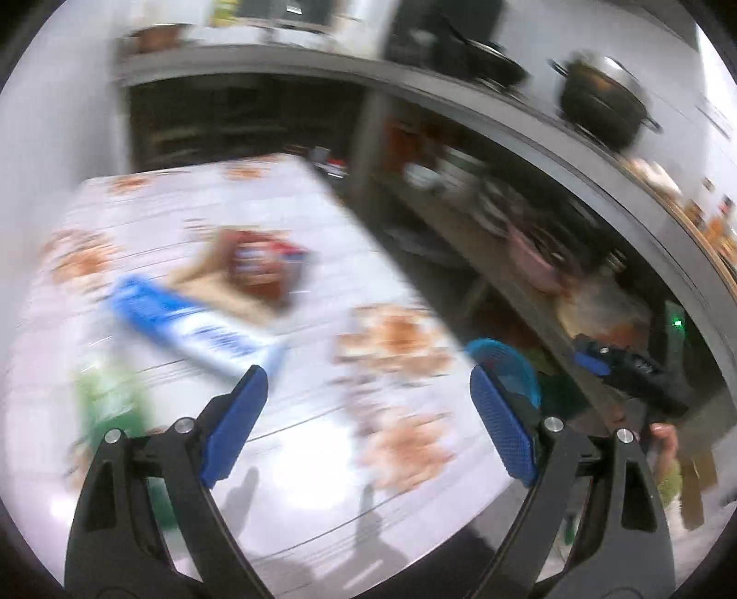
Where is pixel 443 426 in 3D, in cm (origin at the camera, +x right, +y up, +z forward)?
(7.4, -13.4, 25.8)

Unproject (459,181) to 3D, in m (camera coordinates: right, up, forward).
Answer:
(0.317, 0.405, 0.925)

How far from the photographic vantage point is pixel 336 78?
92.1 cm

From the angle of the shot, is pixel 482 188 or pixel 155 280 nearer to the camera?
pixel 155 280

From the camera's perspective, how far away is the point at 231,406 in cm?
8.1

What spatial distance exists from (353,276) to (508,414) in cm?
32.0

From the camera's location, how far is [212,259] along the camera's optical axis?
274 millimetres

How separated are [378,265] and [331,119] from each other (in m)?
1.371

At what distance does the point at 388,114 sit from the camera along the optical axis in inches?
36.14

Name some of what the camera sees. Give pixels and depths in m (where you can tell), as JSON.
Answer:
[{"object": "dark lidded pot", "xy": [599, 99]}, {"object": "table", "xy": [286, 429], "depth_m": 0.222}, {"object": "long flat blue-and-white carton", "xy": [198, 327], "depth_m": 0.228}]

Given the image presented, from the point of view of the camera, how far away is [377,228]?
4.441 feet

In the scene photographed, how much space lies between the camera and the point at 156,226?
35.4 centimetres

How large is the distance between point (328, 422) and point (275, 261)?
164mm

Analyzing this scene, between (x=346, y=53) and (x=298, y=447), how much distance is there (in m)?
1.424

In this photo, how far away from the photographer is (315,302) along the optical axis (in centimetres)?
33.6

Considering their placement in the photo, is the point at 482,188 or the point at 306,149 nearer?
the point at 482,188

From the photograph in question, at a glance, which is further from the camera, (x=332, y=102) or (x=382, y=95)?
(x=332, y=102)

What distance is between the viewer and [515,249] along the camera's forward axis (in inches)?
28.50
